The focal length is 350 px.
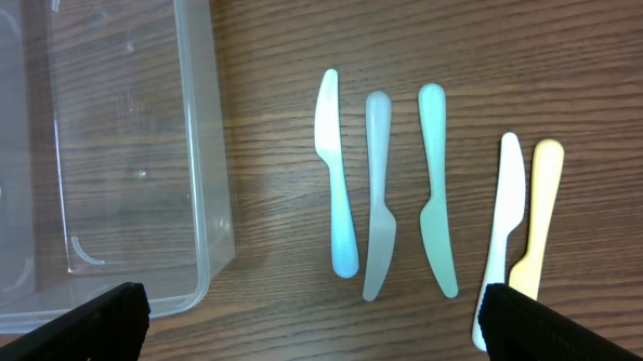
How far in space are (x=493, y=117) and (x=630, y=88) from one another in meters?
0.109

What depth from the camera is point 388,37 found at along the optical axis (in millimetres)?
303

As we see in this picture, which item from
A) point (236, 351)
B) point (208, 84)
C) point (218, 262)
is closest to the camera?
point (218, 262)

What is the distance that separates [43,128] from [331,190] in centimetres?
28.0

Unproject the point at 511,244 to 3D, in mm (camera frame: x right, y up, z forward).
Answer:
(154, -52, 291)

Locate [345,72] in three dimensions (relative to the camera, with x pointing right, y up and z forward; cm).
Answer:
(2.1, 9.4, 30.4)

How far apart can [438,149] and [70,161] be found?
334mm

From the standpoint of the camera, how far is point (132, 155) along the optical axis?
1.033 ft

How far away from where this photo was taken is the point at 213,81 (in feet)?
0.974

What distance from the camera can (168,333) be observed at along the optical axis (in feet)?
1.010

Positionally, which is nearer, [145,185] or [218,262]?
[218,262]

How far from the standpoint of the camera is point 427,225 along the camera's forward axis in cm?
29.5

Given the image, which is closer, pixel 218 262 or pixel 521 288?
pixel 218 262

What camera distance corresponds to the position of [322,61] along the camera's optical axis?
30.6cm

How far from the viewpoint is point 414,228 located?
296 mm

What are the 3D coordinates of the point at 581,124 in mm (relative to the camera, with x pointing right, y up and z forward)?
(211, 45, 290)

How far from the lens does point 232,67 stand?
311 millimetres

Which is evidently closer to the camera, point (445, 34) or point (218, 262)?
point (218, 262)

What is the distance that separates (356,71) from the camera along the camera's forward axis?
30.3 centimetres

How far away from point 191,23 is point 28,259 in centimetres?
27.1

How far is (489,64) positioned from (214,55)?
0.783ft

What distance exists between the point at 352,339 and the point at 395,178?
140 millimetres

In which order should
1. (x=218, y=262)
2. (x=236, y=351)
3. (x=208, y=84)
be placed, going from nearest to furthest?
(x=218, y=262), (x=208, y=84), (x=236, y=351)
